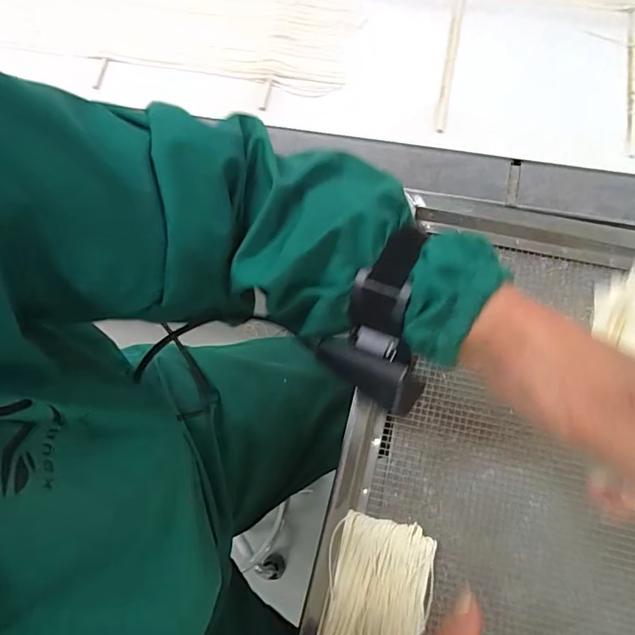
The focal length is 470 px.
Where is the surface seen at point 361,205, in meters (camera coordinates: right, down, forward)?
(0.028, -0.065, 0.273)

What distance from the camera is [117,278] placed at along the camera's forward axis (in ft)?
0.823

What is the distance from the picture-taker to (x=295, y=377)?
50.8 centimetres

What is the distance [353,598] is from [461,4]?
65.2 centimetres

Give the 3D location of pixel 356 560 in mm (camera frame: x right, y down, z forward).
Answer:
(37, 211, 406)

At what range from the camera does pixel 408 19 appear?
21.71 inches

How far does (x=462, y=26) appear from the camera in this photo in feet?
1.772

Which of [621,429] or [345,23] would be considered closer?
[621,429]

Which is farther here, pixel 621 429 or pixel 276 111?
pixel 276 111

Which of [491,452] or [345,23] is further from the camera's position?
[345,23]

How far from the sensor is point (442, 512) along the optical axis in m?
0.417

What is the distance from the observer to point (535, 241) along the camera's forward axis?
18.50 inches

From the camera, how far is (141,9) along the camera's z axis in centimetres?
57.2

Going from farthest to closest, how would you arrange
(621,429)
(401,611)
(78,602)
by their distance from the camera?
(401,611) → (78,602) → (621,429)

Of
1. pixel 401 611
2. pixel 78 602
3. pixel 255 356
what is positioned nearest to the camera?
pixel 78 602

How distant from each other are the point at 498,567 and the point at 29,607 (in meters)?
0.342

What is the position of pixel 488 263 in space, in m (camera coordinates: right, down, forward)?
(0.098, -0.030, 0.253)

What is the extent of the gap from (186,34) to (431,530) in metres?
0.609

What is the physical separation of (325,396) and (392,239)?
259mm

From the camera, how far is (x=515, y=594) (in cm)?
38.4

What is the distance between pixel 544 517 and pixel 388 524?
14.0 centimetres

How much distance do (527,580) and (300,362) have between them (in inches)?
11.72

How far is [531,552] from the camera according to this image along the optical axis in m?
0.392
